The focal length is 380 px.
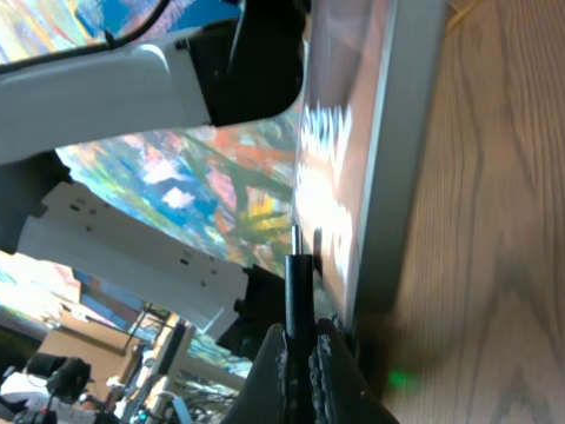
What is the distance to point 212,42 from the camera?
0.23 meters

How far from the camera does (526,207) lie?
32.5 cm

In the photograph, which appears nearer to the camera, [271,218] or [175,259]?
[175,259]

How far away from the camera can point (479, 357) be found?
0.978 ft

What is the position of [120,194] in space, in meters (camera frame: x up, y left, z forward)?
(0.064, 0.603, 1.435)

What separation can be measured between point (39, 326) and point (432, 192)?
13.753 ft

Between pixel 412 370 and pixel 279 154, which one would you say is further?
pixel 279 154

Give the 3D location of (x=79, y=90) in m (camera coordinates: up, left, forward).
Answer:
(0.078, 0.129, 0.245)

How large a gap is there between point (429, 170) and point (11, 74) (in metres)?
0.45

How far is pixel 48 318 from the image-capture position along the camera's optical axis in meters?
3.45

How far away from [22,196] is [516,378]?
0.39 meters

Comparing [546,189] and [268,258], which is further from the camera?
[268,258]

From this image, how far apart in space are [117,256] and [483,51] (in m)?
0.53

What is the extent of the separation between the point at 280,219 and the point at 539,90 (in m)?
0.93

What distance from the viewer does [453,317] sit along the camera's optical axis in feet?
1.12

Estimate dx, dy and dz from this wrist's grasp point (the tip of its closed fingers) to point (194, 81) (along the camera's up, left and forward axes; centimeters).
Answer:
(11.6, 5.7, 14.5)

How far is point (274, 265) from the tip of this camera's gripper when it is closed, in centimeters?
140.6

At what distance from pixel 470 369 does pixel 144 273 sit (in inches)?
11.12

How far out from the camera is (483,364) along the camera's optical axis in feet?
0.96

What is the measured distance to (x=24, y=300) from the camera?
334.0 centimetres

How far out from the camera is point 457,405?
29.7 cm

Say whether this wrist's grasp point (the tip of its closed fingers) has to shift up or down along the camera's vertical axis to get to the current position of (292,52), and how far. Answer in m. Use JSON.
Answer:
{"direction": "up", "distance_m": 0.131}

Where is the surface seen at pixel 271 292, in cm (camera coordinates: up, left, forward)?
(-8.0, 1.1, 38.1)

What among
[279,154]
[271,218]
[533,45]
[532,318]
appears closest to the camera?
[532,318]

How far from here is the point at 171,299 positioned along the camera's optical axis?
13.64 inches

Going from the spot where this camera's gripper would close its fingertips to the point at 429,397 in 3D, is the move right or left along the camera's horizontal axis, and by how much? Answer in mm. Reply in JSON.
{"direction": "right", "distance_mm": 125}

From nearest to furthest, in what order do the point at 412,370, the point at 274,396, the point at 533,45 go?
the point at 274,396 < the point at 412,370 < the point at 533,45
